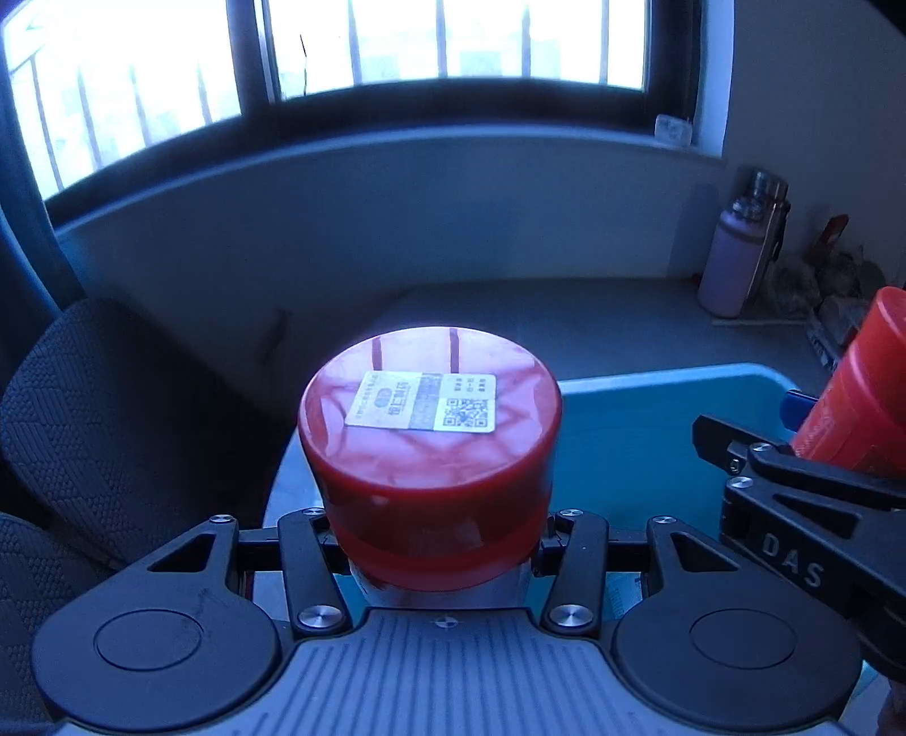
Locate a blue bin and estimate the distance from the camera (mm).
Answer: <652, 430>, 266mm
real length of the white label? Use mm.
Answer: Approximately 26mm.
